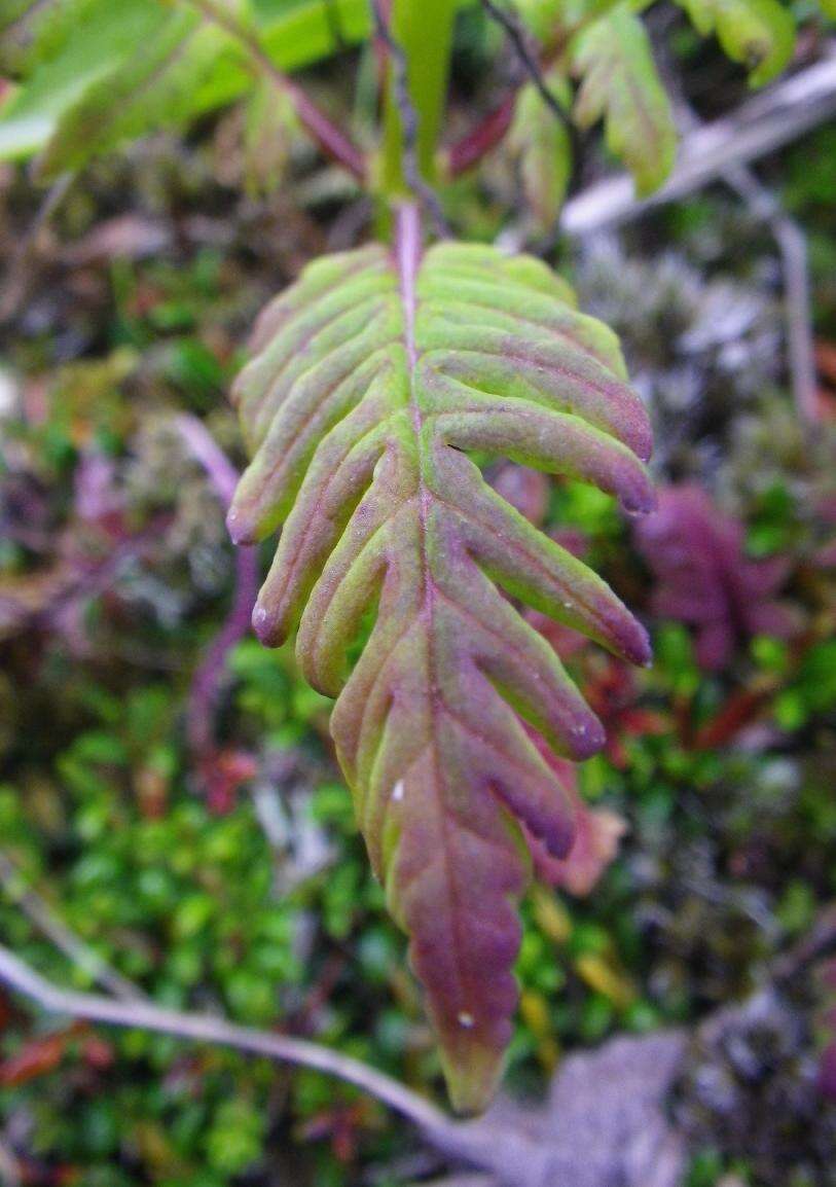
The length of the green leaflet at (435, 577) is about 6 cm.
The thin branch at (240, 599) is at a depth of 13 cm.
Of the green leaflet at (435, 577) and the purple foliage at (710, 576), the camera is farther from the purple foliage.
